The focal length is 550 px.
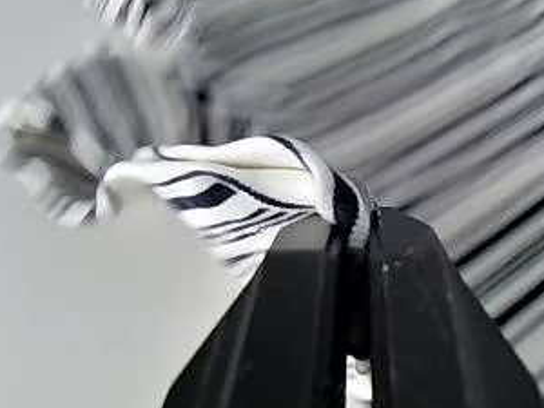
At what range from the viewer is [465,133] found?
0.585 ft

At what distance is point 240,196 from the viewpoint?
0.113m

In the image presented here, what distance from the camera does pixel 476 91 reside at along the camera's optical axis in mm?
189

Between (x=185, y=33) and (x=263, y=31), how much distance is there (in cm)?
2.6

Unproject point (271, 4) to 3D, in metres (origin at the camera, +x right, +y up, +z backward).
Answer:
(0.000, 0.073, -0.204)

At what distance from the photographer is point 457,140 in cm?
17.6

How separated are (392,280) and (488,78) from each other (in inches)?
5.91

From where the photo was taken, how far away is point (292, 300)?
0.223 feet

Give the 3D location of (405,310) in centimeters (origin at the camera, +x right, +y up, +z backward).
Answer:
(1.6, -1.3, -6.4)

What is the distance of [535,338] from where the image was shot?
138 mm

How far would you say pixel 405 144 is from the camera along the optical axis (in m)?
0.173

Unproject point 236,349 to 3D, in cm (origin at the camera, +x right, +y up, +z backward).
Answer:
(-0.4, -1.6, -6.4)

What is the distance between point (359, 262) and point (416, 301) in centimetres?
1.5

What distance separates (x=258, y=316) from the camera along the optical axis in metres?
0.067

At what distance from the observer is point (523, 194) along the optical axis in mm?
166

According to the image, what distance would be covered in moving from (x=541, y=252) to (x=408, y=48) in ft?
0.300

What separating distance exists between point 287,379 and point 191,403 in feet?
0.035
